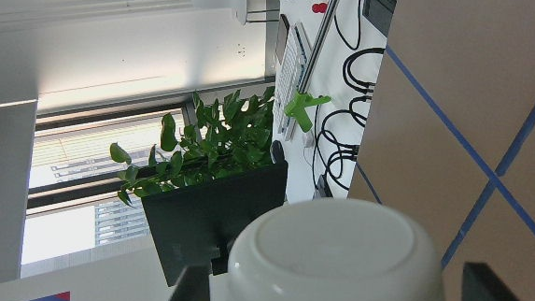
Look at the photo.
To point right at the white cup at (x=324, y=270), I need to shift 5 millimetres to the left and 23 millimetres up.
